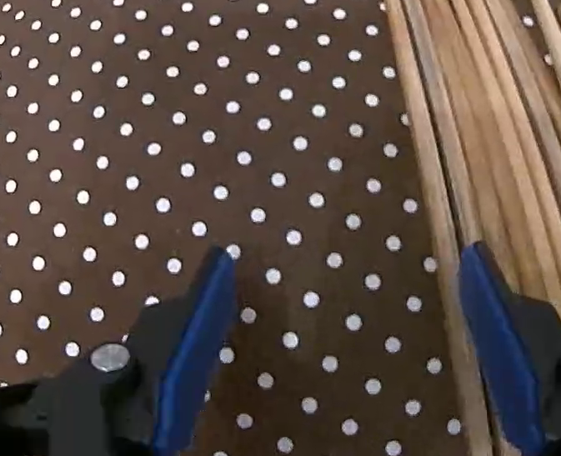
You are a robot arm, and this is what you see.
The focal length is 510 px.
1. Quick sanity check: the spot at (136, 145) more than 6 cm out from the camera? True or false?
True
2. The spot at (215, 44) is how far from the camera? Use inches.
It's 6.0 in away.
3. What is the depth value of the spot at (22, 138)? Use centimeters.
Somewhere near 14.6 cm.
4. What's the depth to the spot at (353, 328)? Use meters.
Its depth is about 0.128 m.
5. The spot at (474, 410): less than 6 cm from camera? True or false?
False
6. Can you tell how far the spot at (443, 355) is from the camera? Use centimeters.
Close to 12.4 cm.
